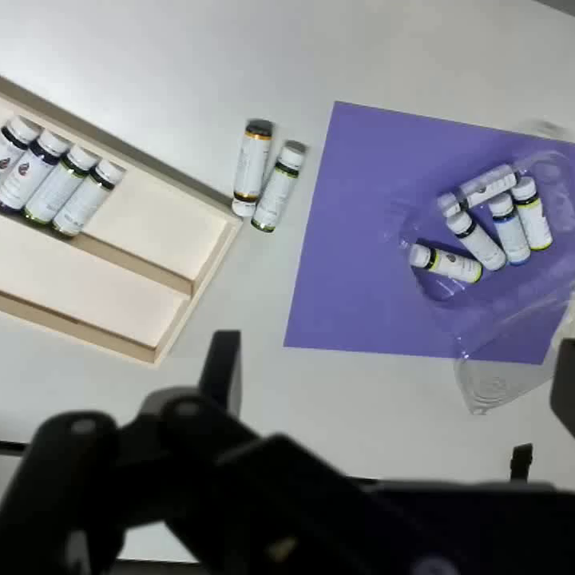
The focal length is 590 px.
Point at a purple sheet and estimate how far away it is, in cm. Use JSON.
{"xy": [400, 156], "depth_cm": 55.9}
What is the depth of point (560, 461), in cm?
82.0
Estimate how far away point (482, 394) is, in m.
0.723
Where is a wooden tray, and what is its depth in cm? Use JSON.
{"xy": [109, 286], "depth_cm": 55.9}
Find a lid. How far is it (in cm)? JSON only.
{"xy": [524, 188], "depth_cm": 57.6}
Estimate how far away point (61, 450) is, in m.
0.099
